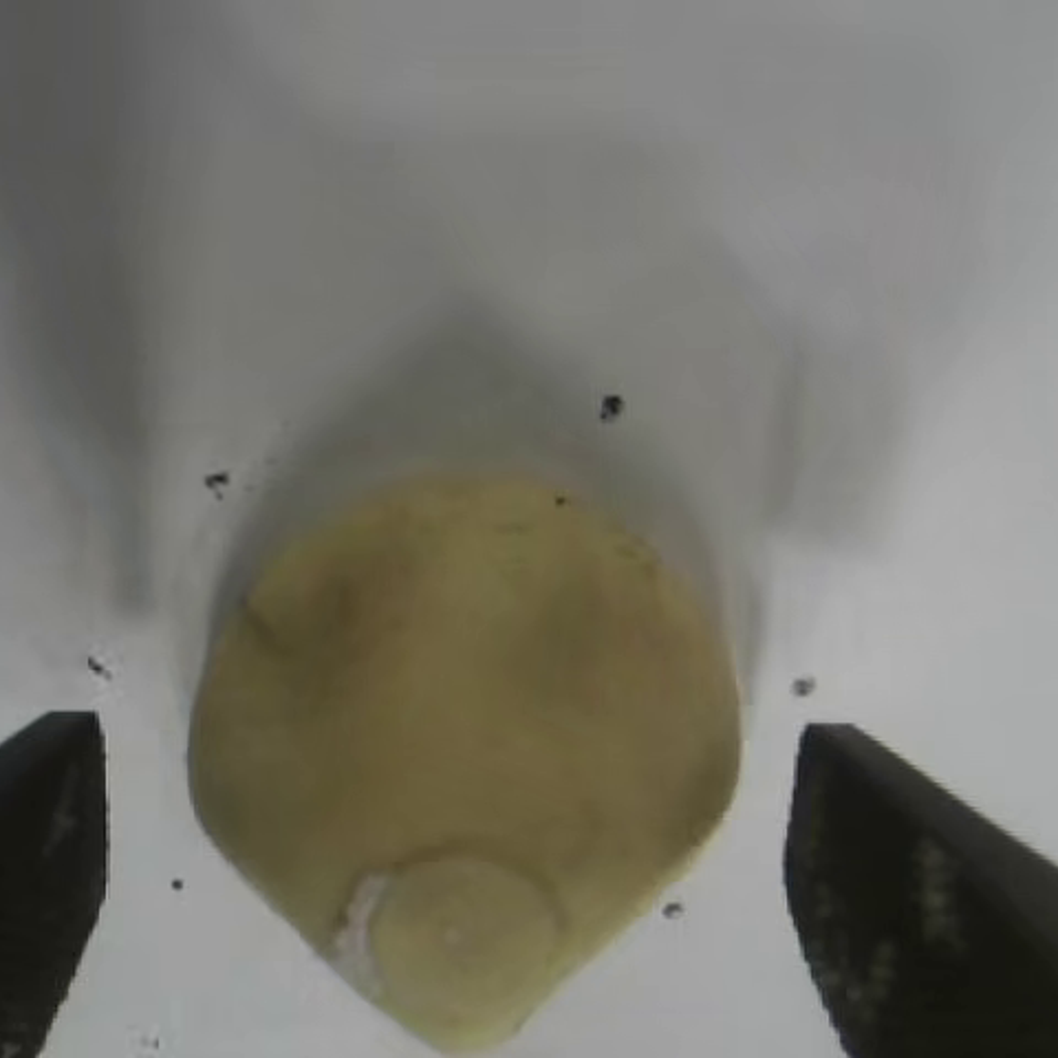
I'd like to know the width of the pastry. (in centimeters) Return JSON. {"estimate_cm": 6}
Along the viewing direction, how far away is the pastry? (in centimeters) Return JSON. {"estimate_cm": 11}
